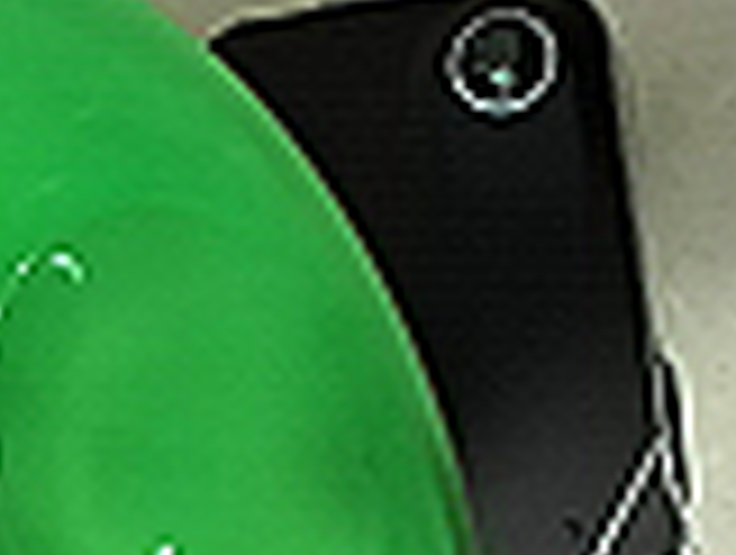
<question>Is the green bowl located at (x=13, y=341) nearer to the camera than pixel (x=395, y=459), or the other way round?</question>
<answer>pixel (x=395, y=459)</answer>
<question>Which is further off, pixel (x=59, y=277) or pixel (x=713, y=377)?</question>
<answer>pixel (x=713, y=377)</answer>
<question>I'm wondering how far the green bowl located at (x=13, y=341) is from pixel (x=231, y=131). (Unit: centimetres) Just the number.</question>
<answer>9.0</answer>
